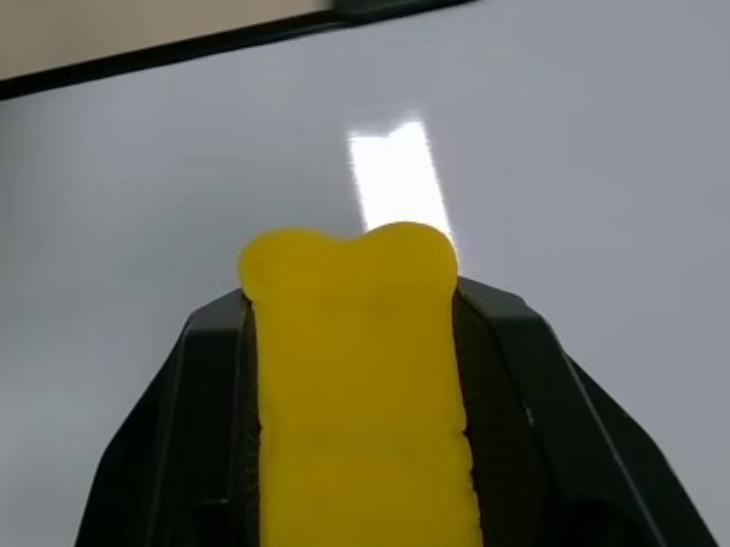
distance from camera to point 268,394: 8.1 centimetres
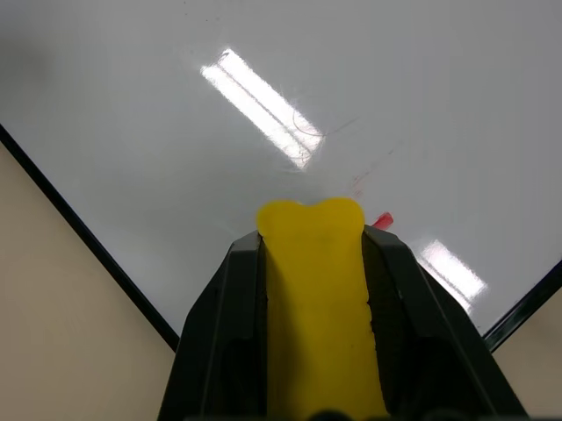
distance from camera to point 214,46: 12.9 centimetres
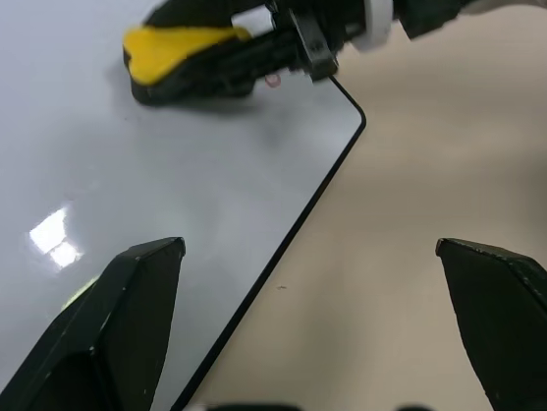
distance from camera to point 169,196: 18.4 centimetres
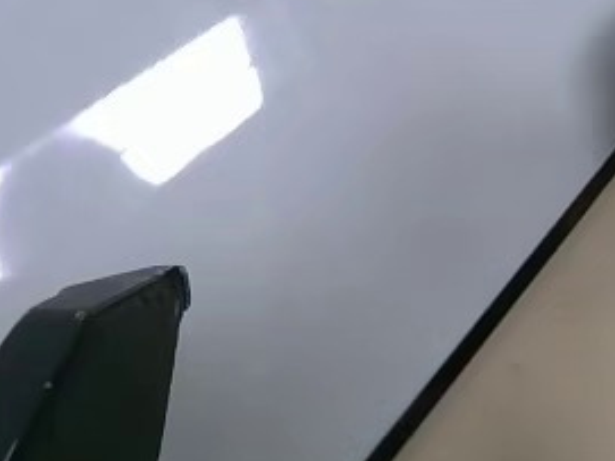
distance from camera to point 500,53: 22.9 centimetres
